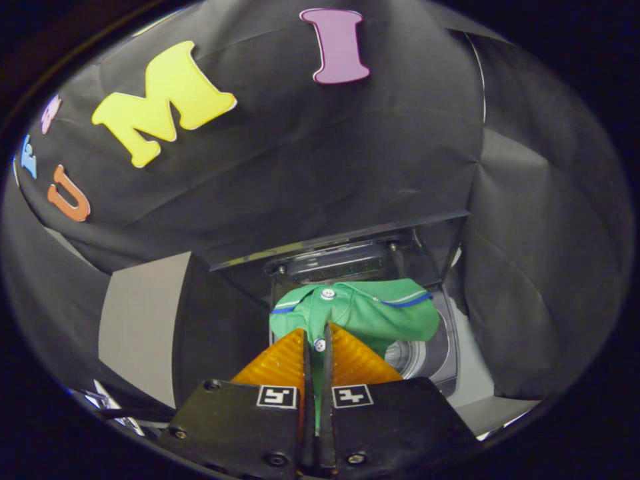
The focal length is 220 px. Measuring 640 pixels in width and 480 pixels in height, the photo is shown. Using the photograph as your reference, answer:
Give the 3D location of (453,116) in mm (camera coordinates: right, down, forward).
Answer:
(334, -360, 368)

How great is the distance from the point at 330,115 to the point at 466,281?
805 mm

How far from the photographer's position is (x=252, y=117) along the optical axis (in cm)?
41.6

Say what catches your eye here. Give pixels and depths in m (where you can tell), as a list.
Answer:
- raised lid (347,261): 0.253 m
- pale panel (137,326)
- washing machine (444,360): 0.274 m

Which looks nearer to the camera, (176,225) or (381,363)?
(381,363)

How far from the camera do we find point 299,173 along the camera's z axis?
61.7 centimetres

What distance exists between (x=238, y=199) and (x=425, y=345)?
69.3 cm

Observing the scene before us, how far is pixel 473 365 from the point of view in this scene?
18.53 inches

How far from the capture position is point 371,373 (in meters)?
0.08

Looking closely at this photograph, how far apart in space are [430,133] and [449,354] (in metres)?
0.61

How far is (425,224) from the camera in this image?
224 millimetres

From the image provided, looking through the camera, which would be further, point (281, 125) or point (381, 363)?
point (281, 125)

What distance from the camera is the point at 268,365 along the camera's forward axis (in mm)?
87

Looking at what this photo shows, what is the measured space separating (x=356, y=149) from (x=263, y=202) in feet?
1.16

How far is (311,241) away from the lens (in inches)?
10.24

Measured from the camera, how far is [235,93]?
33.6cm

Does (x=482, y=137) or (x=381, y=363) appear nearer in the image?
(x=381, y=363)

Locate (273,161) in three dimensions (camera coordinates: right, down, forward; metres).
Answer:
(-0.130, -0.255, 0.557)
